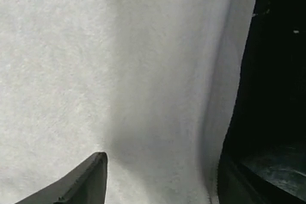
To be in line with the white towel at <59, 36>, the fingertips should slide 4.4 cm left.
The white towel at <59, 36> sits 14.6 cm from the camera.
